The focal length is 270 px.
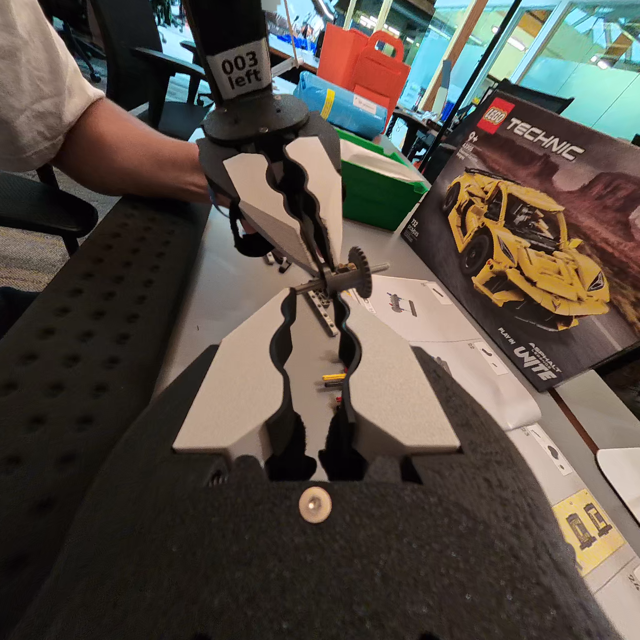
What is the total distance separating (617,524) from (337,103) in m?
1.299

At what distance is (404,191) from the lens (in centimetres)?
50.8

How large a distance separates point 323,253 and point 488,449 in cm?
11.1

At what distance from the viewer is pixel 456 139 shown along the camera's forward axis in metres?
1.393

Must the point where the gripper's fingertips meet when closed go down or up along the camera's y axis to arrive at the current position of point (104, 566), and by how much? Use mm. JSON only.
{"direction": "down", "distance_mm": 54}

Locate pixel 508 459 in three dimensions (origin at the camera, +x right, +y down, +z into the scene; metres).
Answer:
(0.042, 0.031, 0.060)

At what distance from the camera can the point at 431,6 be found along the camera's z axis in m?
4.941

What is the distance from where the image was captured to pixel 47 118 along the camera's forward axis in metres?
0.245

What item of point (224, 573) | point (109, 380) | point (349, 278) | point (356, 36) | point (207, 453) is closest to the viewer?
point (224, 573)

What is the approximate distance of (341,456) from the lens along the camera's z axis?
0.737ft

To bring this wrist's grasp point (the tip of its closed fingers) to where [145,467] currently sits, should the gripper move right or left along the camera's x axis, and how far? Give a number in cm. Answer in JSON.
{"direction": "left", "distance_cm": 3.8}

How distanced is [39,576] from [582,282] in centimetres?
53.0

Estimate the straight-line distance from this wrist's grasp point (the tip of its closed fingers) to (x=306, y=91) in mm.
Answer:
1167

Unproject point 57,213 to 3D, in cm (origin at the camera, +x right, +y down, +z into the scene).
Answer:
(-31.8, -12.8, 32.5)

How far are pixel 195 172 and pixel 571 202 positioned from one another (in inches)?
18.14

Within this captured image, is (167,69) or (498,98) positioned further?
(167,69)

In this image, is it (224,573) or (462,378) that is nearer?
(224,573)

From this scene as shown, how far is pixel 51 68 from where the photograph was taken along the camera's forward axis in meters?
0.233

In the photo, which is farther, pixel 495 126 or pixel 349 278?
pixel 495 126

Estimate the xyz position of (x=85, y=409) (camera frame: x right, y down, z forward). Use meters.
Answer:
(-0.148, 0.056, 0.169)

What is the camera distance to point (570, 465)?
0.301 meters

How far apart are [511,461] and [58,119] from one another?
0.408 m

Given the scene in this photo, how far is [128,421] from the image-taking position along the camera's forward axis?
0.576 feet

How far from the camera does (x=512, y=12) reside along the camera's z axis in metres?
1.960

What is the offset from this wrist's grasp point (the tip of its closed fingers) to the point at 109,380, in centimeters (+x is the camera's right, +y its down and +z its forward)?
(-14.4, 5.7, 3.3)

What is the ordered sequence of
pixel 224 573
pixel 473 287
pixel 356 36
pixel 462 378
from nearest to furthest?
1. pixel 224 573
2. pixel 462 378
3. pixel 473 287
4. pixel 356 36

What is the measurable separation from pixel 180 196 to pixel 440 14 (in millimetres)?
7575
